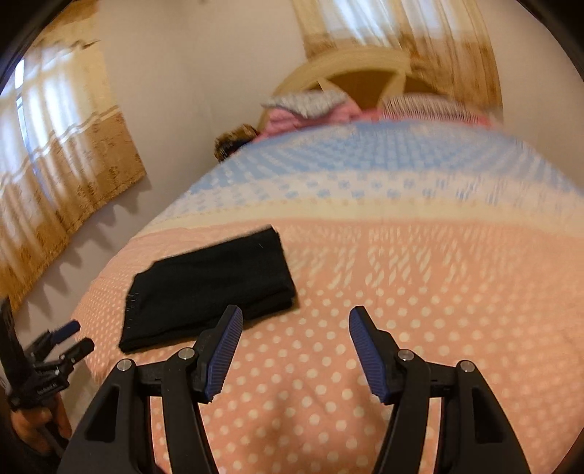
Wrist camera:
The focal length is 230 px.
the depth at pixel (445, 270)?
A: 51 mm
B: 107 mm
C: 223 mm
D: 465 mm
C
Compared with pixel (189, 270), is pixel (211, 166) closer to the camera?
A: Yes
B: No
B
Order pixel (194, 193) and pixel (402, 295) by distance to the camera: which is closest?
A: pixel (194, 193)
B: pixel (402, 295)
B
How far away from the viewer does pixel (438, 174) sit?
A: 808 mm
B: 118 mm
C: 425 mm
D: 224 mm
C
